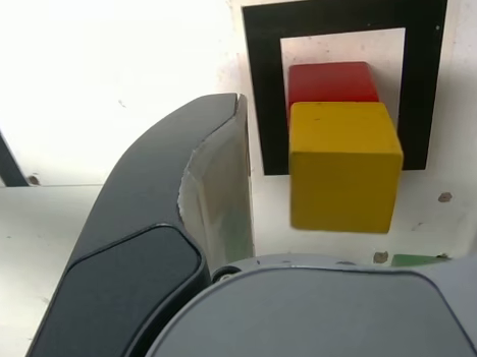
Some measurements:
What would you say the width of the yellow cube at pixel (345, 146) is in meters?
0.039 m
